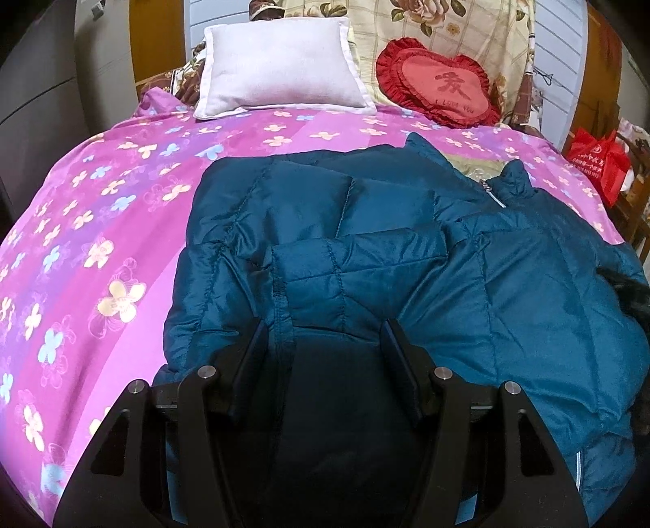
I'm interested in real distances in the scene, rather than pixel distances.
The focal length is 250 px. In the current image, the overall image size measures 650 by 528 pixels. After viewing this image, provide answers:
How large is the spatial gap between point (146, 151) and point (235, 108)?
222 mm

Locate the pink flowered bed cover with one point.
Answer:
(101, 223)

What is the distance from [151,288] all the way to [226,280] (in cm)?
9.0

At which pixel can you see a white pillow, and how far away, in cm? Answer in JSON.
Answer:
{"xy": [280, 68], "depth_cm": 43.7}

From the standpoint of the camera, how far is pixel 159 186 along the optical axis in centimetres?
24.5

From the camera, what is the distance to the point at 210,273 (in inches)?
4.38

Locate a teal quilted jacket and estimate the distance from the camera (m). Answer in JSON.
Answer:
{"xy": [507, 284], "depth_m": 0.117}

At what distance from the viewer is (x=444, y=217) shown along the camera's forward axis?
0.147 metres

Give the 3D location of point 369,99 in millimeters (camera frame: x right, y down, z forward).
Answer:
(120, -418, 522)

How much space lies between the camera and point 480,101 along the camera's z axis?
0.581 m

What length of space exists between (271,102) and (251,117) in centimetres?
8.4

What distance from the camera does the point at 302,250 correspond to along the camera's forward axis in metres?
0.118

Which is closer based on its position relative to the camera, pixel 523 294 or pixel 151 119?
pixel 523 294

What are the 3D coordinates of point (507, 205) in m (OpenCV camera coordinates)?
(0.200, -0.065, 0.209)

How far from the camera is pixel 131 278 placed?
156 millimetres

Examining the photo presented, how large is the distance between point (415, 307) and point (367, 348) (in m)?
0.034

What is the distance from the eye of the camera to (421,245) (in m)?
0.128

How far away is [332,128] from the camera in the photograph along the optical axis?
376 millimetres

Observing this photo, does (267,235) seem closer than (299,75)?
Yes

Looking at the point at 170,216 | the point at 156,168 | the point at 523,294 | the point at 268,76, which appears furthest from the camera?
the point at 268,76

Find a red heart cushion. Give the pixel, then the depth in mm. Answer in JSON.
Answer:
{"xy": [439, 85], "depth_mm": 575}
